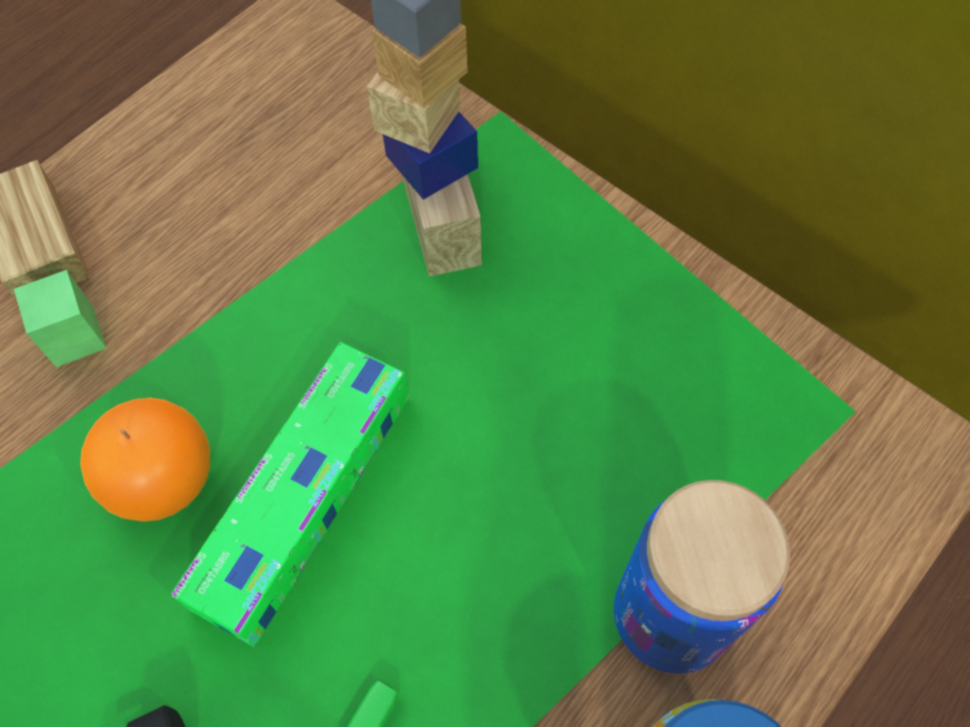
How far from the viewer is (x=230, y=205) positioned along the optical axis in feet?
2.309

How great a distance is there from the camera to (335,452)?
1.888 feet

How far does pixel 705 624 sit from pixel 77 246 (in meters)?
0.488

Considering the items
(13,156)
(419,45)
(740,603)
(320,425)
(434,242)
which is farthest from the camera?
(13,156)

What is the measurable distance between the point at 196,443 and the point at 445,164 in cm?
22.6

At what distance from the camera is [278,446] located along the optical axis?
1.895ft

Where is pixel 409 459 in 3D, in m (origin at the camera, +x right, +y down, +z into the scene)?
(-0.047, 0.060, 0.613)

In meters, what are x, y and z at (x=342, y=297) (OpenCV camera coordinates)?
(-0.096, -0.044, 0.666)

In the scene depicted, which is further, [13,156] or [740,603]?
[13,156]

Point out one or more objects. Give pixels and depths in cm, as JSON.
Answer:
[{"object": "block", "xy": [34, 230], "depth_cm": 65.6}, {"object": "box", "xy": [293, 494], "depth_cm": 56.4}]

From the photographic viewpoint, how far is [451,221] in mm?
624

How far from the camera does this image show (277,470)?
0.571m

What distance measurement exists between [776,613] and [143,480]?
1.201 feet

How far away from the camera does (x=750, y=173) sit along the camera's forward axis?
869mm

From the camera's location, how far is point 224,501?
0.602 meters

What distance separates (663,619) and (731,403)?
0.664ft

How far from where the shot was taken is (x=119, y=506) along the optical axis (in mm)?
554

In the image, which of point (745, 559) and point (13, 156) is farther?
point (13, 156)
